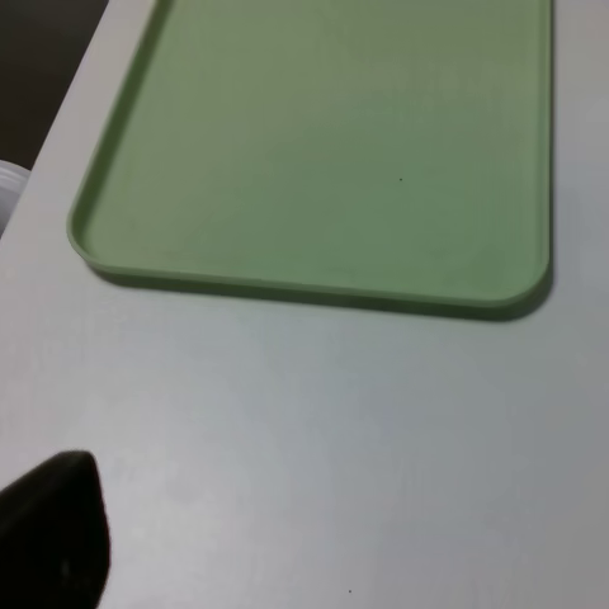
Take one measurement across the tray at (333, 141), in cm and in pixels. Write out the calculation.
True size: about 26.9 cm
Opposite edges: (96, 157), (552, 160)
Size in pixels = sqrt((552 - 96)^2 + (160 - 157)^2) = 456 px
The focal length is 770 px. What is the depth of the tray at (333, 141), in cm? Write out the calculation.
Distance from the camera = focal length * true size / size in pixels = 770 * 26.9 / 456 = 45.4 cm
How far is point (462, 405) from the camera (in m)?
0.382
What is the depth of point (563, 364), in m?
0.394
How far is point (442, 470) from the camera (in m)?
0.364
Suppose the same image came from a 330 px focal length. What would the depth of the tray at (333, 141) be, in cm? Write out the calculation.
Distance from the camera = focal length * true size / size in pixels = 330 * 26.9 / 456 = 19.5 cm
